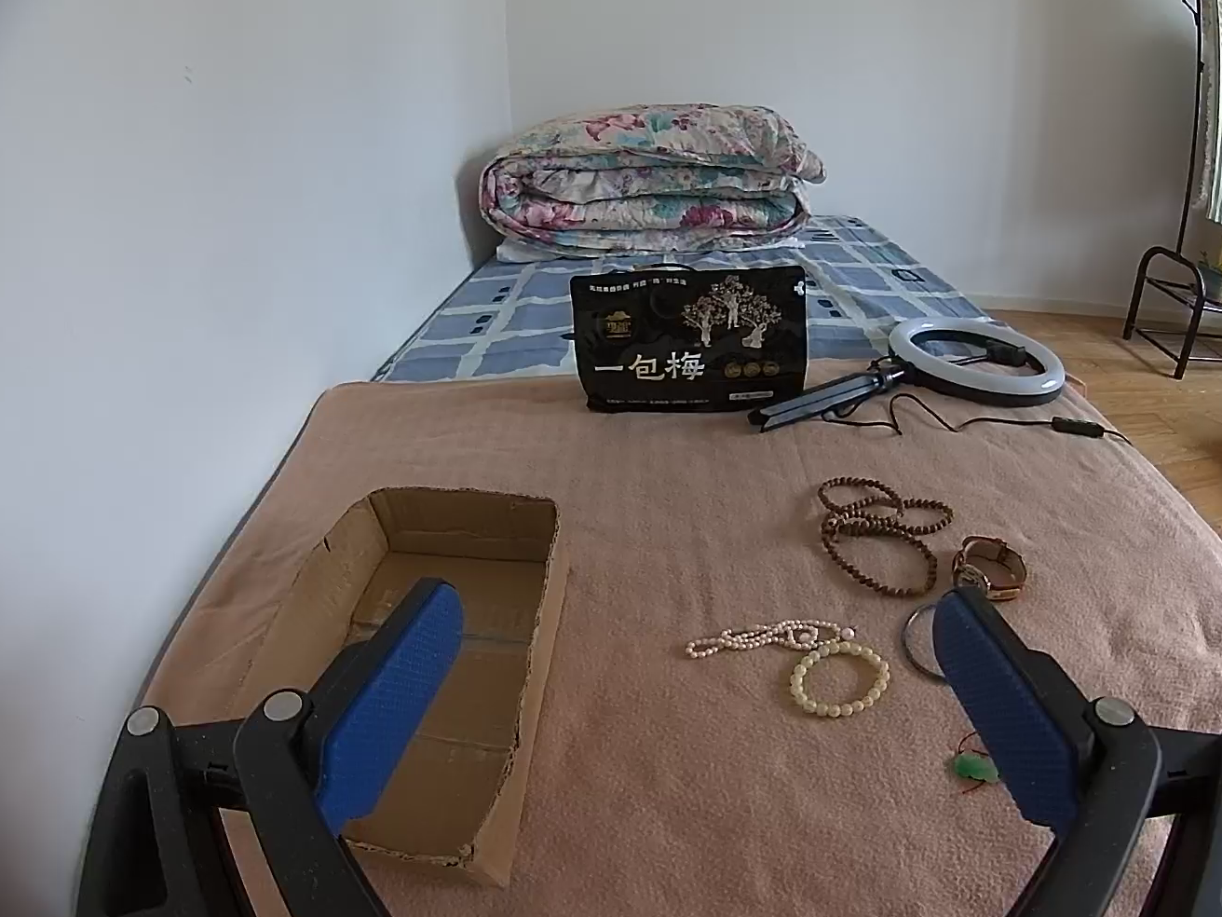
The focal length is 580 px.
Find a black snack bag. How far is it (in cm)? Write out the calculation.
Pixel: (661, 337)
Edge pixels: (575, 341), (806, 336)
Size in pixels = sqrt((806 - 575)^2 + (341 - 336)^2) = 231 px
Actual size: about 23.8 cm
Depth = focal length * actual size / size in pixels = 580 * 23.8 / 231 = 59.8 cm
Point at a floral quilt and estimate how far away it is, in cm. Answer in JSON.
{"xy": [641, 177], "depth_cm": 115.3}
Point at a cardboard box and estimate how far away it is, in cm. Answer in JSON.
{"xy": [454, 796], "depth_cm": 25.2}
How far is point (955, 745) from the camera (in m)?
0.28
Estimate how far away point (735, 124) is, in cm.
109.6
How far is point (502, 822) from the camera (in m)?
0.21
